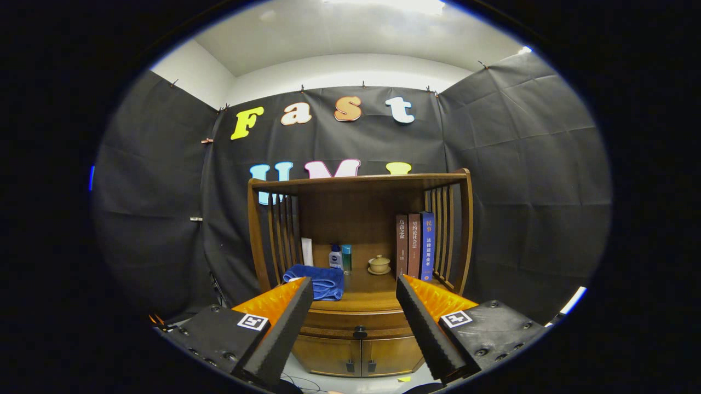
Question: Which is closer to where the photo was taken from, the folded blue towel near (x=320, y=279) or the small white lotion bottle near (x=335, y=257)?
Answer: the folded blue towel

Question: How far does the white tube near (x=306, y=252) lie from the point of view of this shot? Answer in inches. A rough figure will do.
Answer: 27 in

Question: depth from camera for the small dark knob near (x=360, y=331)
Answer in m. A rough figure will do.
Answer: 0.36 m

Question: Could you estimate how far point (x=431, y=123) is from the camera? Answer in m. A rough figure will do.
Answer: 1.12 m

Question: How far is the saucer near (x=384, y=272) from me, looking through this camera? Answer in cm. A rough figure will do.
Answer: 62 cm

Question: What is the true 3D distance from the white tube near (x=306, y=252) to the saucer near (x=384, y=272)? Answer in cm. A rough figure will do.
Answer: 31 cm

